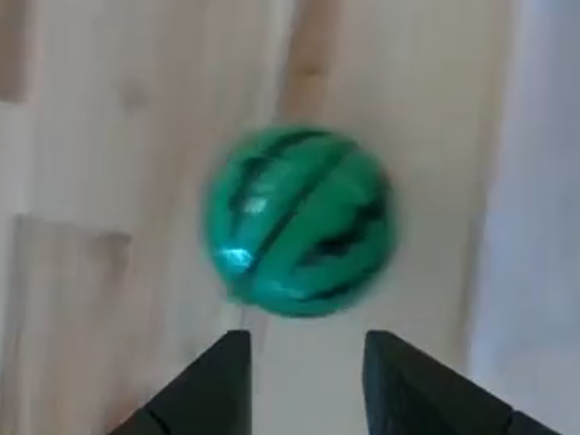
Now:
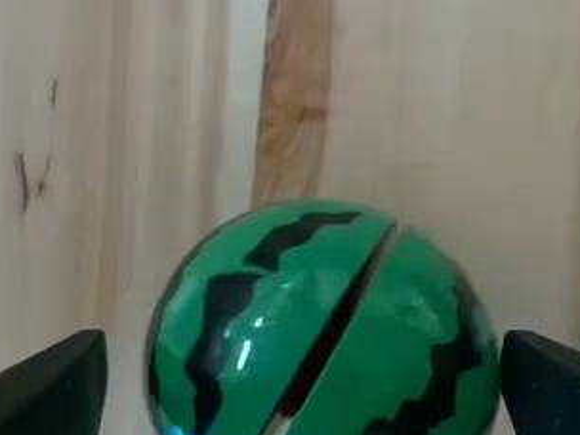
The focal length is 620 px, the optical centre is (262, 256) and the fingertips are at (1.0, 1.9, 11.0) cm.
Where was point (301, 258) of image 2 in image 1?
[294, 153]
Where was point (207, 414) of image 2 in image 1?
[237, 229]
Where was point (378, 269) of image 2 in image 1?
[337, 163]
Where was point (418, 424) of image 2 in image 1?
[345, 242]
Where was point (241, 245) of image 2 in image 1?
[262, 144]
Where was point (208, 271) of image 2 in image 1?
[244, 156]
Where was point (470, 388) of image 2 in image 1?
[376, 230]
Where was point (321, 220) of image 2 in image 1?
[309, 134]
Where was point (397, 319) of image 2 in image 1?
[342, 193]
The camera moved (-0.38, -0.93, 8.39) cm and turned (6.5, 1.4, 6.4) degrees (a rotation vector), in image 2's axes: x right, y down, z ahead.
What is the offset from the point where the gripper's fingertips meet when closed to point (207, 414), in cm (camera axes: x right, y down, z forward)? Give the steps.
Match in image 1: (237, 229)
Lens distortion: small
With the camera's turn undone = (237, 229) rotated by (-6.5, -1.4, -6.4) degrees = (223, 303)
Parallax in y = 303 - 414 = -111 px
Pixels from centre = 303 - 256 = 47 px
Depth = (focal length * move down - pixels from centre * move ahead) / parallax = (620 * (-0.93) - 47 * 8.39) / (-111) = (-576.6 - 394.33) / (-111) = -970.93 / (-111) = 8.7 cm
Right of the camera = (x - centre x) * depth / focal length = (207 - 262) * 8.7 / 620 = -0.8 cm
Down from the camera = (y - centre y) * depth / focal length = (414 - 256) * 8.7 / 620 = 2.2 cm
Offset = (right, down, depth) - fingertips = (-0.8, 2.2, 8.7) - (1.0, 1.9, 11.0) = (-1.8, 0.3, -2.3) cm
Between the fingers? yes
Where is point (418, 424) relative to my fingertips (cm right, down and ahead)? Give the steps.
Match in image 1: (345, 242)
Lens distortion: small
With the camera's turn undone = (345, 242) rotated by (-6.5, -1.4, -6.4) degrees = (332, 304)
Parallax in y = 304 - 424 = -120 px
Pixels from centre = 304 - 256 = 48 px
Depth = (focal length * move down - pixels from centre * move ahead) / parallax = (620 * (-0.93) - 48 * 8.39) / (-120) = (-576.6 - 402.72) / (-120) = -979.32 / (-120) = 8.2 cm
Right of the camera = (x - centre x) * depth / focal length = (418 - 262) * 8.2 / 620 = 2.1 cm
Down from the camera = (y - centre y) * depth / focal length = (424 - 256) * 8.2 / 620 = 2.2 cm
Offset = (right, down, depth) - fingertips = (2.1, 2.2, 8.2) - (1.0, 1.9, 11.0) = (1.1, 0.3, -2.8) cm
Between the fingers? maybe
